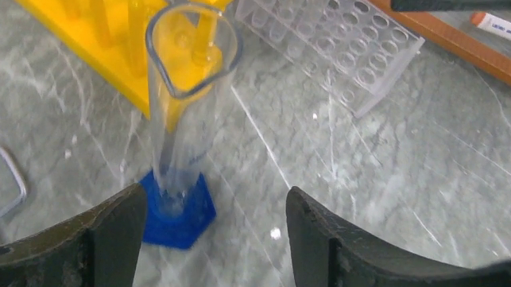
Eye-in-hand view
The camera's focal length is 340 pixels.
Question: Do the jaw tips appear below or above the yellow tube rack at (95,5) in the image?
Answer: Below

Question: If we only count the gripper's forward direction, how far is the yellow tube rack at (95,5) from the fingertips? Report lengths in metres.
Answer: 0.114 m

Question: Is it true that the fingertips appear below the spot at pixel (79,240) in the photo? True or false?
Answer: False

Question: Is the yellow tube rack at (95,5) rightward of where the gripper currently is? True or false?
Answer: False

